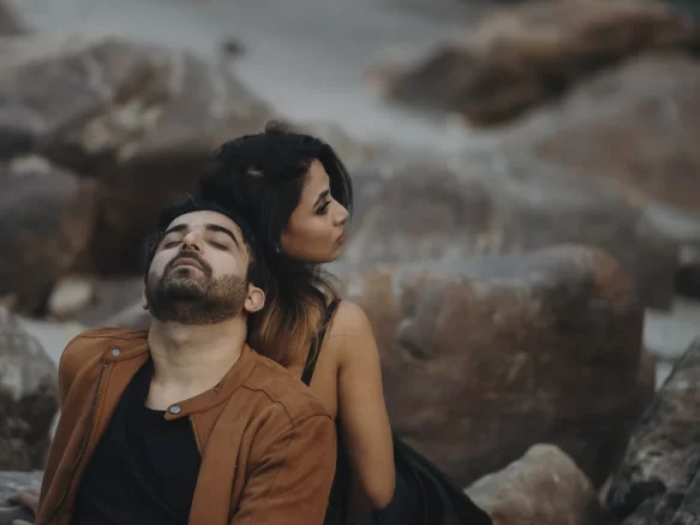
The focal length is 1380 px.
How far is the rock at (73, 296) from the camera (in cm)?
579.3
